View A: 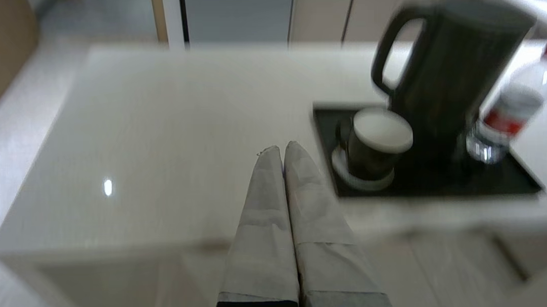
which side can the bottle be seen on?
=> right
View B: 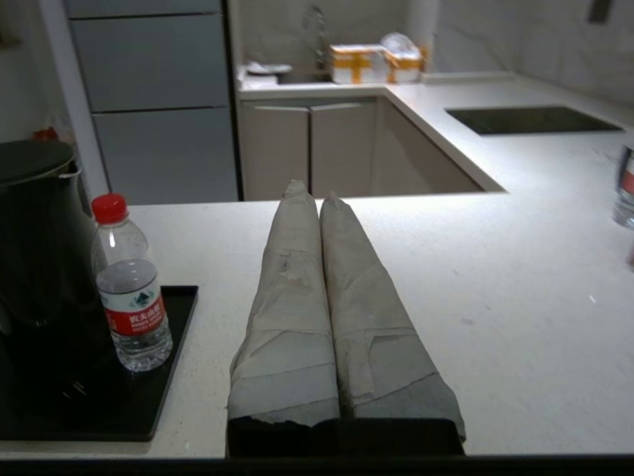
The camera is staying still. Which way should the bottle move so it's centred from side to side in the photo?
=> right
